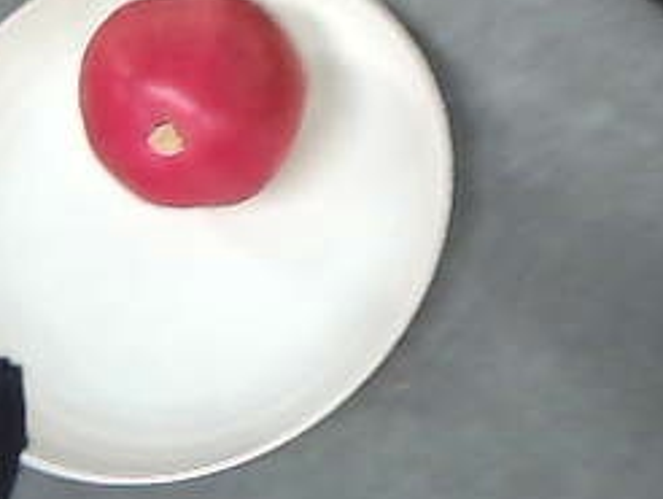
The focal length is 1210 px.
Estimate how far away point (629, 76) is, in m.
0.466
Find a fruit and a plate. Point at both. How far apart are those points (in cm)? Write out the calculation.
Fruit: pixel (190, 101), depth ≈ 39.2 cm
Plate: pixel (268, 325), depth ≈ 44.0 cm
Offset across the image ≈ 8.2 cm
Depth offset = 44.0 - 39.2 = 4.8 cm
Total distance = √(offset across the image² + depth offset²) = √(8.2² + 4.8²) = 9.5 cm
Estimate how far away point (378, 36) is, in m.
0.464
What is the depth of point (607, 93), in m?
0.464
